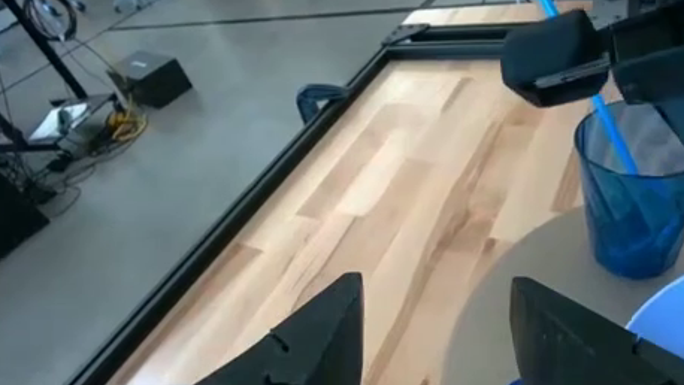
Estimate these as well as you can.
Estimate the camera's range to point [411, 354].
36.3 cm
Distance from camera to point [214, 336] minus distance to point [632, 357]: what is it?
38.2 cm
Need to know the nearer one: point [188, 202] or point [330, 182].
point [330, 182]
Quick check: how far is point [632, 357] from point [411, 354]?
31.7 cm
